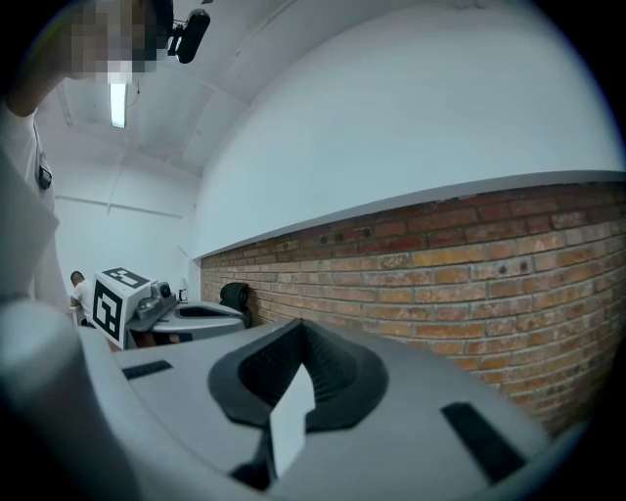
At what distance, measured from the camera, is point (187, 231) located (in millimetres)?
1922

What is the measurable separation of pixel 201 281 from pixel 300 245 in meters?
2.001

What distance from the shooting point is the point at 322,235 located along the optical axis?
0.642m

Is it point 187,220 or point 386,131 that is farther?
point 187,220

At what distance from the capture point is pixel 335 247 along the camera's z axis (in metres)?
0.599

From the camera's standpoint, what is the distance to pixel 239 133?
1.134 metres

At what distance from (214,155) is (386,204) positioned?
2380 millimetres

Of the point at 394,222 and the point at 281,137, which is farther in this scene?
the point at 281,137

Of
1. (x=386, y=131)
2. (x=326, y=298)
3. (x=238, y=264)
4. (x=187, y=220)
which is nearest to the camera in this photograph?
(x=386, y=131)

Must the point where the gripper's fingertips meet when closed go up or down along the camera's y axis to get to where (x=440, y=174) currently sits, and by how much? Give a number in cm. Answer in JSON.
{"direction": "up", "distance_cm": 23.6}

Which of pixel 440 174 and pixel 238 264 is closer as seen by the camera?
pixel 440 174

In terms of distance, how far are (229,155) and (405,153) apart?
4.991ft

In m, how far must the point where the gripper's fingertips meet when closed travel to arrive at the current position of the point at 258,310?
0.925

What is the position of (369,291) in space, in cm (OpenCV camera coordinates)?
(20.8, 14.8, 49.9)

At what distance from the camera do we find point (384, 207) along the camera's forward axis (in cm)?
42.5

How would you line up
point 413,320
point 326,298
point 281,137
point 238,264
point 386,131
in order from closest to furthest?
point 386,131 < point 413,320 < point 326,298 < point 281,137 < point 238,264

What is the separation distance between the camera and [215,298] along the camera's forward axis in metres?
1.435

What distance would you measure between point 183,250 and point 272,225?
216.0cm

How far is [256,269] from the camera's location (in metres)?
0.937

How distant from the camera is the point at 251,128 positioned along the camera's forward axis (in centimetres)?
95.4

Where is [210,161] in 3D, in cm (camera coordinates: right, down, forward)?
(-150.4, -131.7, 178.3)

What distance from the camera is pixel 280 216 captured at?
0.612 metres

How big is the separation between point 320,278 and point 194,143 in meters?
2.549

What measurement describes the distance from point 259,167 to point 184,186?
7.286 feet

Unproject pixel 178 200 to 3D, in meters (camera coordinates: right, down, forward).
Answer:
(-2.125, -0.795, 1.842)

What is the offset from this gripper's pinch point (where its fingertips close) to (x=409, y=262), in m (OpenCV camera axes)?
(0.323, -0.011, 0.318)

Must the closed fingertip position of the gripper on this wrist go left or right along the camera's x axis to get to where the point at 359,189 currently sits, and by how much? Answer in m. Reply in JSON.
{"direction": "right", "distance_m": 0.148}
